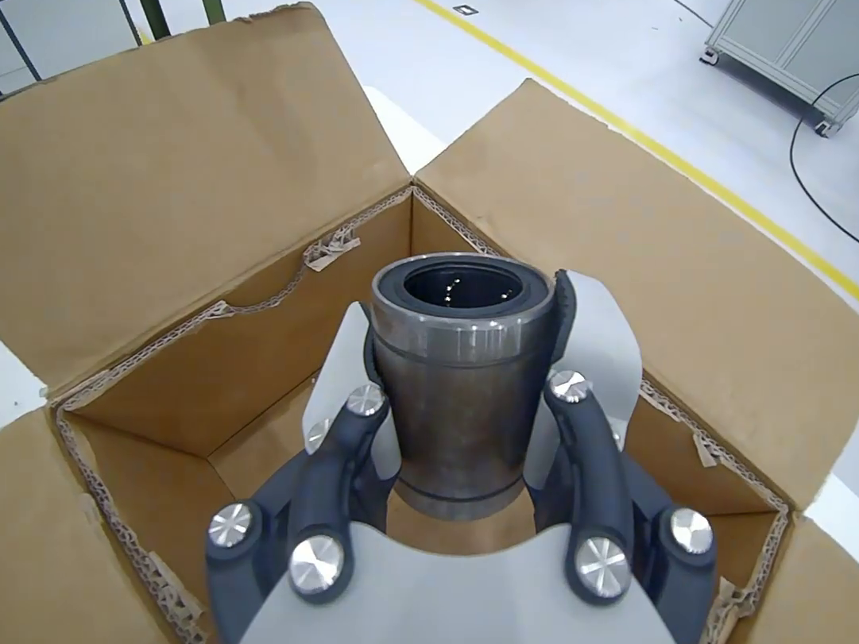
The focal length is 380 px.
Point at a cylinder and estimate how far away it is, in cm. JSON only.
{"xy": [462, 327], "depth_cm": 8.4}
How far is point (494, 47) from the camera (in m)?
2.014
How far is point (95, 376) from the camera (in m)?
0.172
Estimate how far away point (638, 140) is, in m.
1.791
